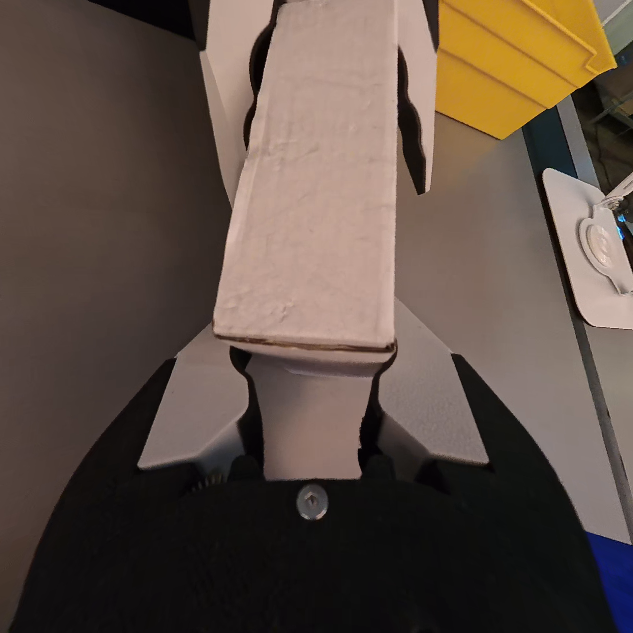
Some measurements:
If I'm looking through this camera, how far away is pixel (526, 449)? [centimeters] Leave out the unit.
6.3

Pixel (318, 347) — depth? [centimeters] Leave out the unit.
7.3

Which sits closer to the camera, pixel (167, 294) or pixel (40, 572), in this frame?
pixel (40, 572)

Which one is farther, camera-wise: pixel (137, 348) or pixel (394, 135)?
pixel (137, 348)

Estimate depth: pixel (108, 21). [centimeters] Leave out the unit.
18.6

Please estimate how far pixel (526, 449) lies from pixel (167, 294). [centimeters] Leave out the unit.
17.5

